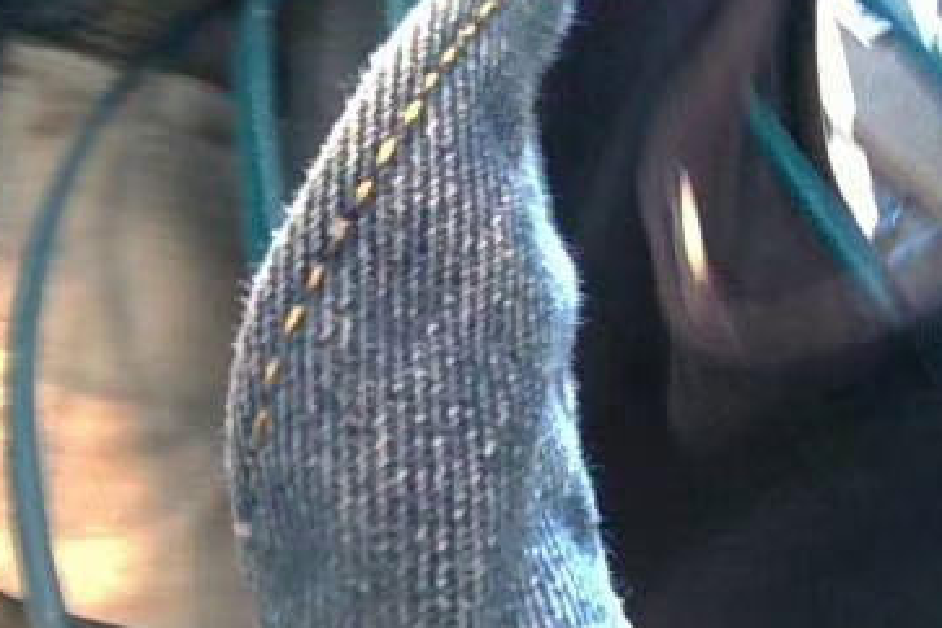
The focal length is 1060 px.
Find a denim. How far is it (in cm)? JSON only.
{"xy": [442, 624], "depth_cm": 5.9}
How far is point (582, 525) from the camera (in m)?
0.06
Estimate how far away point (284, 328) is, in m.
0.06
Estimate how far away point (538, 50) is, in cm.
6.3
